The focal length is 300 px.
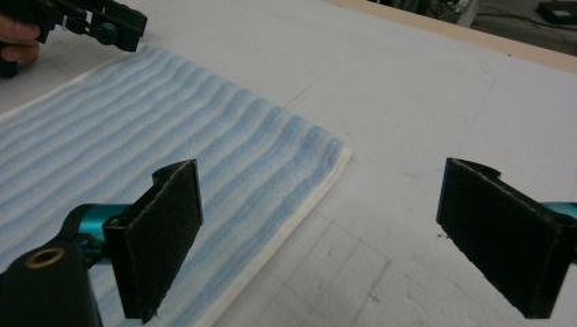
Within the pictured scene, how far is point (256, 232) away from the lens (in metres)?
0.18

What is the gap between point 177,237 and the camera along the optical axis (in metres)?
0.08

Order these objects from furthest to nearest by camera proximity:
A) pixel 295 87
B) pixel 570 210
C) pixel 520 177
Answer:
pixel 295 87 → pixel 520 177 → pixel 570 210

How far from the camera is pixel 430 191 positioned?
0.20 m

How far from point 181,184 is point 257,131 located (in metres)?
0.15

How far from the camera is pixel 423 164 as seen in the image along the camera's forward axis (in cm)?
21.1

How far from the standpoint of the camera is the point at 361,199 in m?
0.20

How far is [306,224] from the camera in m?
0.18

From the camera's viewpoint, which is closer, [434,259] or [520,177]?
[434,259]

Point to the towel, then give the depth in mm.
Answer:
(169, 128), 244 mm

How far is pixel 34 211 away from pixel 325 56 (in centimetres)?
27.3

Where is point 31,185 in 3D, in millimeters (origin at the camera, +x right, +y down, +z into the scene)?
(-183, 16, 209)

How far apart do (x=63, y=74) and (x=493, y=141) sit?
40.2cm

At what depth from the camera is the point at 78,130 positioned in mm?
245

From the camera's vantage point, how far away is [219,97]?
26.7 cm

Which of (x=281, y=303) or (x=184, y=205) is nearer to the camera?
(x=184, y=205)

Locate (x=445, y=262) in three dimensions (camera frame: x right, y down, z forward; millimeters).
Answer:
(89, 56, 167)

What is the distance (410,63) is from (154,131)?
24.6 centimetres
